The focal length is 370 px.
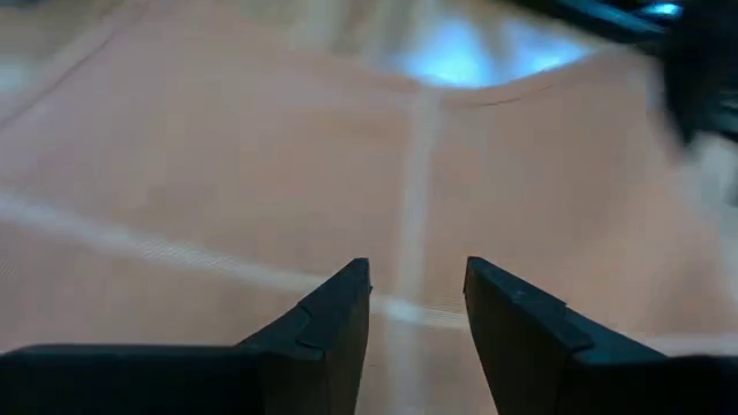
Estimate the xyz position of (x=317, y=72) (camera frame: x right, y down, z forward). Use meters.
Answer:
(-0.031, -0.080, 0.213)

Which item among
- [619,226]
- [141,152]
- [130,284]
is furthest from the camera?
[619,226]

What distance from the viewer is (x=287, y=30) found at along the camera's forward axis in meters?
0.230

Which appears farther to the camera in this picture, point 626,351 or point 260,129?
point 260,129

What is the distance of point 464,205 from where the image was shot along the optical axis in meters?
0.182

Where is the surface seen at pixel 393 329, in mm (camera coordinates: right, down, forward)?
(8, 42, 134)

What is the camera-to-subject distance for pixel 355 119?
197 mm

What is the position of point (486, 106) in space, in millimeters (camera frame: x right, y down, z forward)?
(73, -68, 239)

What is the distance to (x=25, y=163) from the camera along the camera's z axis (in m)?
0.134

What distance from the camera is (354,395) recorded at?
0.276 feet

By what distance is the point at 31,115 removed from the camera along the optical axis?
0.481 feet

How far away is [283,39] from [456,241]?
0.158 meters

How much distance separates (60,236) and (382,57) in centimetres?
19.5

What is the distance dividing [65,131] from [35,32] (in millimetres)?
69

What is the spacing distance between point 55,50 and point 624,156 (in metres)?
0.334

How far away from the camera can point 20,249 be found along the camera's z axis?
0.116 m

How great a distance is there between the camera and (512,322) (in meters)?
0.074

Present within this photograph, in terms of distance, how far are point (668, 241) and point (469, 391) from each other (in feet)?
0.555

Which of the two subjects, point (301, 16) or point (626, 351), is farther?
point (301, 16)

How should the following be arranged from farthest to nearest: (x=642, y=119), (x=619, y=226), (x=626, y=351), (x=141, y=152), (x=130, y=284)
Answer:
(x=642, y=119) > (x=619, y=226) > (x=141, y=152) > (x=130, y=284) > (x=626, y=351)

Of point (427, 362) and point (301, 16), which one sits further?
point (301, 16)

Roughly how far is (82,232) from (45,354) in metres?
0.110

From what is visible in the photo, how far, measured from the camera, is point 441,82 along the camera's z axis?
0.242 metres
